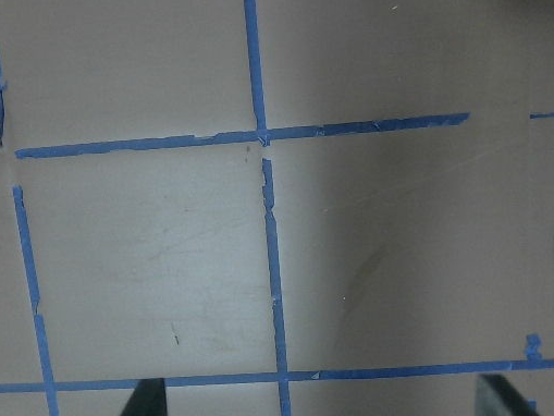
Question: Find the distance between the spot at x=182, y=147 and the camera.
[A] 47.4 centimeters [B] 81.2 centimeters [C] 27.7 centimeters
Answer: A

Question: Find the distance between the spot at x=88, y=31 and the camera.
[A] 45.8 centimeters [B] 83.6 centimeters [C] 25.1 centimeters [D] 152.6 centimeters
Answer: A

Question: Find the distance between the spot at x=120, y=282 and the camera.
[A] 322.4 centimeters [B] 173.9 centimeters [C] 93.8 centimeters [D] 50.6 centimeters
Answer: D

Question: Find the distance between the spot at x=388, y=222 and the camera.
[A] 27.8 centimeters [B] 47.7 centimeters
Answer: B

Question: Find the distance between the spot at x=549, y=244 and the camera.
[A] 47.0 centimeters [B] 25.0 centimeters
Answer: A

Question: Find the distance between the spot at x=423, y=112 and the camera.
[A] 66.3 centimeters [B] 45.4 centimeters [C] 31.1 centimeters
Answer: B

